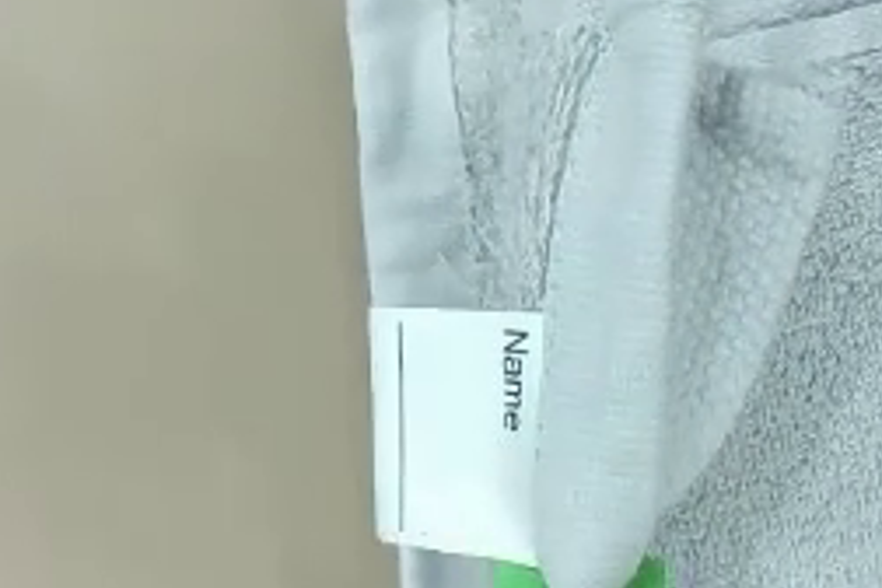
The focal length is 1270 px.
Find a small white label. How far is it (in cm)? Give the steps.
Position in the image: (453, 372)
Edge pixels: (456, 313), (456, 551)
Apparent size = 551 − 313 = 238 px
Actual size ≈ 2.7 cm
Depth = focal length × actual size / apparent size = 1270 × 2.7 / 238 = 14.4 cm
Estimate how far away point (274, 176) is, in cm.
22.2
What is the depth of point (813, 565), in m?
0.182
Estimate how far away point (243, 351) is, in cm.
22.6
